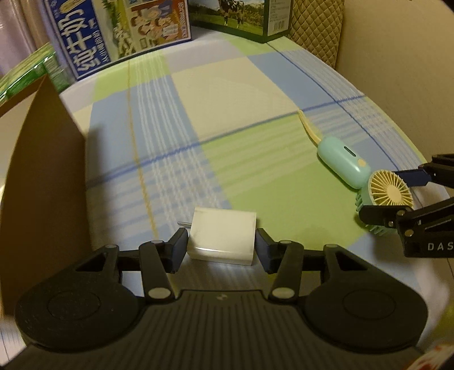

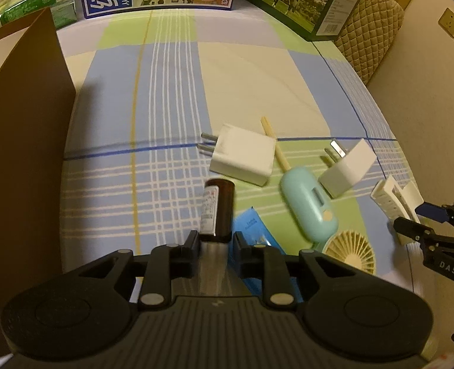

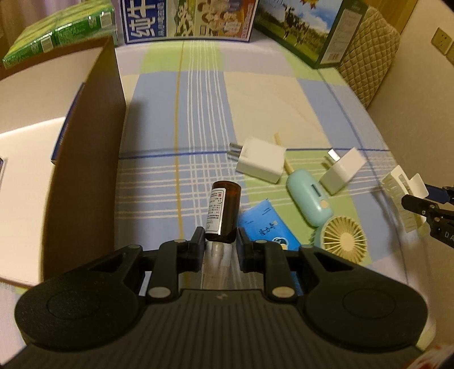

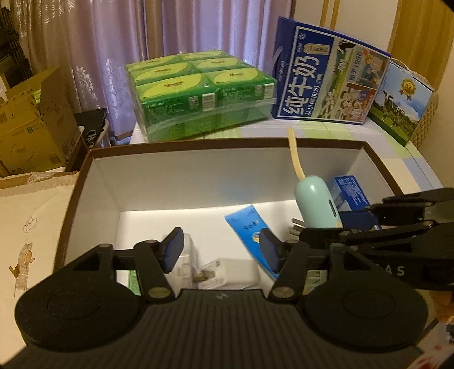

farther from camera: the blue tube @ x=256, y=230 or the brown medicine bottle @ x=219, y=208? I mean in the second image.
the blue tube

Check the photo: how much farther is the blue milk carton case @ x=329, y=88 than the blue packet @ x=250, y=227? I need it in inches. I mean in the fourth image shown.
5 inches

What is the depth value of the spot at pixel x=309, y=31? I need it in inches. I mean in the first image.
22 inches

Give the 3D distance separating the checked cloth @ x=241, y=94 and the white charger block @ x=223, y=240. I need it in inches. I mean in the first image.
9 inches

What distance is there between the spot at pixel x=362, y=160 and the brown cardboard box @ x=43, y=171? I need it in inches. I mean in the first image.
12 inches

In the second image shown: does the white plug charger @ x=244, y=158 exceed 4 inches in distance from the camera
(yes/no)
yes

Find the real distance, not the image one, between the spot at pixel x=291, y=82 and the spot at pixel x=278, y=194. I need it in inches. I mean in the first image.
8 inches

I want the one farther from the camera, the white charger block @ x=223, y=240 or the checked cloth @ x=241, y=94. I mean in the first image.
the checked cloth

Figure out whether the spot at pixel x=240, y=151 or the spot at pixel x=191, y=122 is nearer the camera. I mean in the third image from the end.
the spot at pixel x=240, y=151

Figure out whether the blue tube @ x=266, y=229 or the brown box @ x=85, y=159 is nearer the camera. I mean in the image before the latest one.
the brown box

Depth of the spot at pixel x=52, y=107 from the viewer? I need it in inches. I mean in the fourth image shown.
25 inches

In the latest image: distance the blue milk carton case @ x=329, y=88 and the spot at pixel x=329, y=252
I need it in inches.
17 inches

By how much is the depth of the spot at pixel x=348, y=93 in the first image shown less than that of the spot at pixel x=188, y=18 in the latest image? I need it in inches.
27 inches

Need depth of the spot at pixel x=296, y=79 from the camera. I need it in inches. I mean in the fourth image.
15 inches

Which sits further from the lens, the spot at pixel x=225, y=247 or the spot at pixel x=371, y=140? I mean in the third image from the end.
the spot at pixel x=371, y=140

